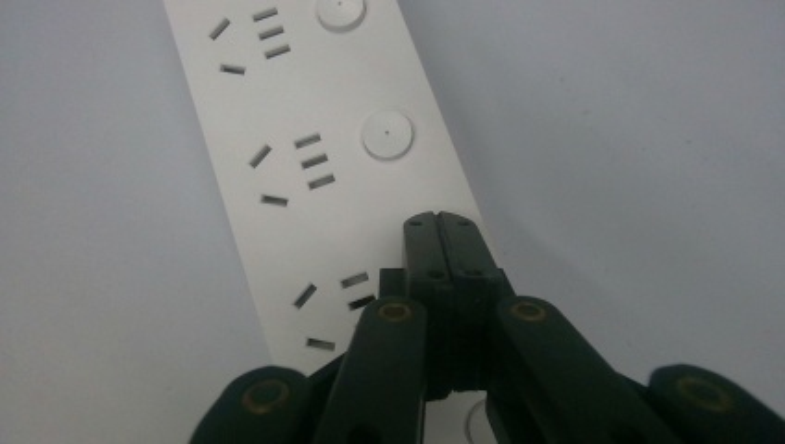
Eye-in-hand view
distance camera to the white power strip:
4 in
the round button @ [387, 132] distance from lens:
4 in
